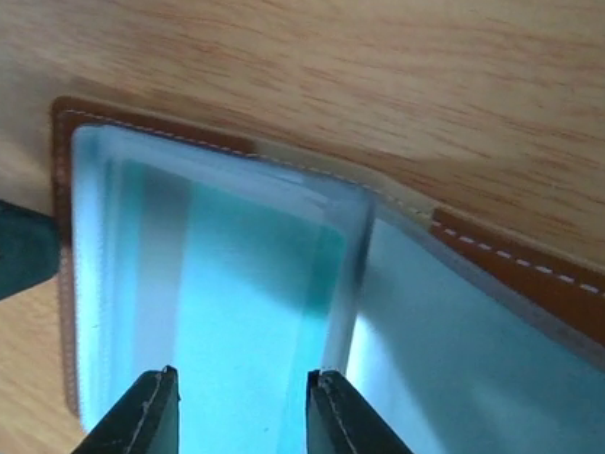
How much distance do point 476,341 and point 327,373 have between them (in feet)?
0.093

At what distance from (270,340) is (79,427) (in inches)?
4.02

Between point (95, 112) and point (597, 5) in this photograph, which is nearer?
point (597, 5)

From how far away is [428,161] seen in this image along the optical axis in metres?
0.107

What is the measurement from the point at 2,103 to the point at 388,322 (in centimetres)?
12.4

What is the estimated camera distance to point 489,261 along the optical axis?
10.8 centimetres

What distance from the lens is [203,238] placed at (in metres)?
0.120

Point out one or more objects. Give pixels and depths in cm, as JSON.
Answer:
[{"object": "teal credit card", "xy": [228, 334], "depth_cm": 12.5}]

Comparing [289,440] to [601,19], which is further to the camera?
[289,440]

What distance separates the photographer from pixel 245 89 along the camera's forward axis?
0.119 m

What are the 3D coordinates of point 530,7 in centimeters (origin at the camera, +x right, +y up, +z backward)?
(3.6, 3.5, -9.3)

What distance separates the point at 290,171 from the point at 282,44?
0.025 meters

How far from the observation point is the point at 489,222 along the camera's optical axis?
106 mm

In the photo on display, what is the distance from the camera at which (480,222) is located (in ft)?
0.351

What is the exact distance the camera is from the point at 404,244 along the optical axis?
0.345 ft

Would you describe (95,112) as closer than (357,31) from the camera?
No

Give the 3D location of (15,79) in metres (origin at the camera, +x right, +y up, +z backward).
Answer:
(-0.080, 0.041, -0.149)

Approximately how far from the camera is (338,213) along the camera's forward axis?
106mm
